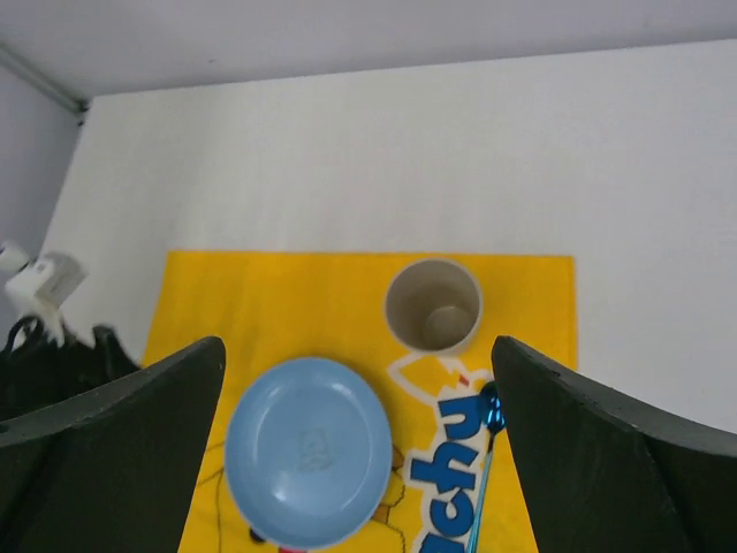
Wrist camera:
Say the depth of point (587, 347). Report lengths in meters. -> 0.467
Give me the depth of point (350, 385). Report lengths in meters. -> 0.514
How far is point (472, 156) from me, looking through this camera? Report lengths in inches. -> 22.5
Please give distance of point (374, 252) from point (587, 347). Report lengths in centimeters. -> 26.4
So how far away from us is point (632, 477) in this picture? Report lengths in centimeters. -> 7.3
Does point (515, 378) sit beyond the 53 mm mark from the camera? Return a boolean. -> True
